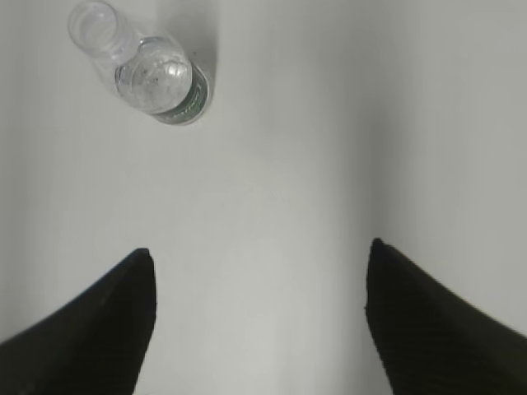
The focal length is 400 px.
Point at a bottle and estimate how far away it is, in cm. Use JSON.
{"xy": [143, 66], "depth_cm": 27.5}
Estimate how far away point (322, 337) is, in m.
0.379
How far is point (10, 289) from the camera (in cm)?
40.6
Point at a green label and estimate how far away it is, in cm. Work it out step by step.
Position in the image: (193, 104)
Edges: (169, 124), (205, 77)
Apparent span = sqrt((205 - 169)^2 + (124 - 77)^2) = 59 px
Real span ≈ 5.5 cm
Depth = focal length * real span / apparent span = 400 * 5.5 / 59 = 37.3 cm
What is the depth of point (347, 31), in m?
0.383
